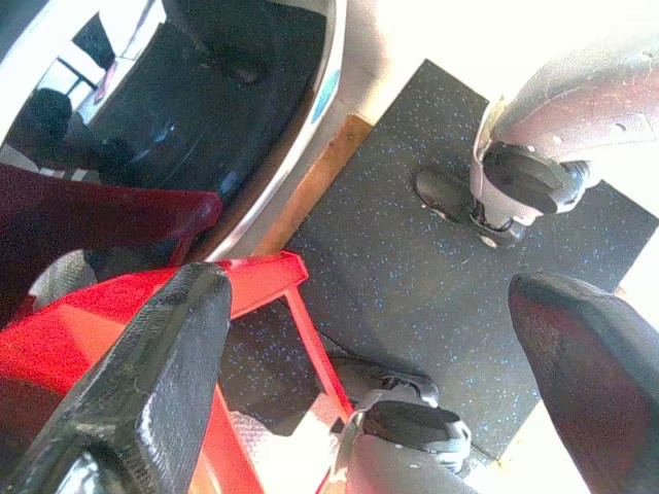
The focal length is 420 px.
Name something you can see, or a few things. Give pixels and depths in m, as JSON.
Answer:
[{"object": "floor mat", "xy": [432, 237], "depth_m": 0.680}]

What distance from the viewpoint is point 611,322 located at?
0.069 metres

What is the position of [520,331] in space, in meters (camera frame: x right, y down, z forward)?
(0.045, 0.021, 0.098)

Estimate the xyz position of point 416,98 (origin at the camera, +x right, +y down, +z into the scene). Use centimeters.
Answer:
(14.5, -24.4, 70.0)

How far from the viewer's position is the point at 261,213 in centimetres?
76.7

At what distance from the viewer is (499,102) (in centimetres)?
36.5

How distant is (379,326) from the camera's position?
0.672 m

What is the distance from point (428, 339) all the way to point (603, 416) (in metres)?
0.621

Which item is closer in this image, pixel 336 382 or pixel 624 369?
pixel 624 369

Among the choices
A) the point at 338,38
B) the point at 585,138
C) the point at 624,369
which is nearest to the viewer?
the point at 624,369

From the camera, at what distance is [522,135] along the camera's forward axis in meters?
0.308

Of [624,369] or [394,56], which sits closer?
[624,369]

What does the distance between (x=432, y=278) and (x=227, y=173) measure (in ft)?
1.177

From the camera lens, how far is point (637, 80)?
20.6 centimetres

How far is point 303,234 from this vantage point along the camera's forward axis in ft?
2.268

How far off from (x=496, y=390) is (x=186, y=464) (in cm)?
68.4

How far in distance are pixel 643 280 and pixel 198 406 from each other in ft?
2.701

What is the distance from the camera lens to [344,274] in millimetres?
682
